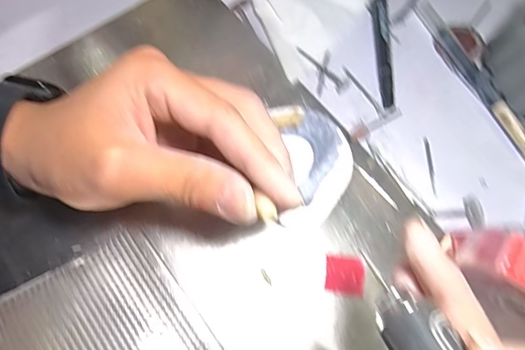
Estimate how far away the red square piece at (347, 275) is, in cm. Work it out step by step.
Opposite edges: (345, 255), (345, 296)
Real size ≈ 2.4 cm
Apparent size = 296 - 255 = 41 px
Focal length ≈ 410 px
Depth = focal length * real size / apparent size = 410 * 2.4 / 41 = 24.0 cm
